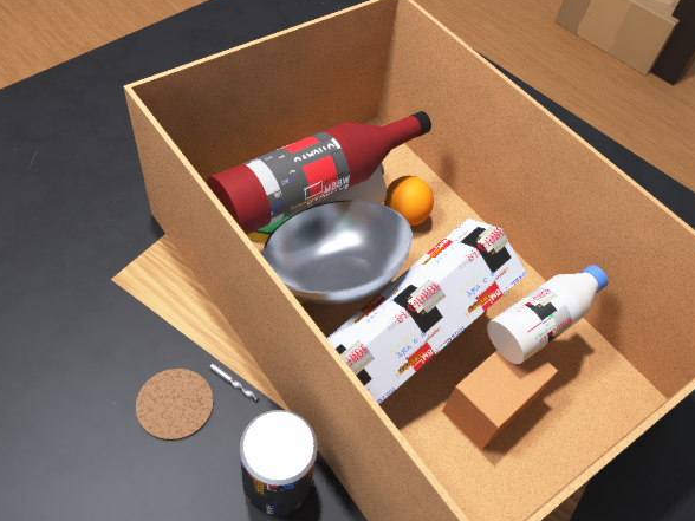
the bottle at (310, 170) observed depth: 74.4 centimetres
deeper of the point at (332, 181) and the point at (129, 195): the point at (129, 195)
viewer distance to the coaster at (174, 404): 73.7 centimetres
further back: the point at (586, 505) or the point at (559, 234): the point at (559, 234)
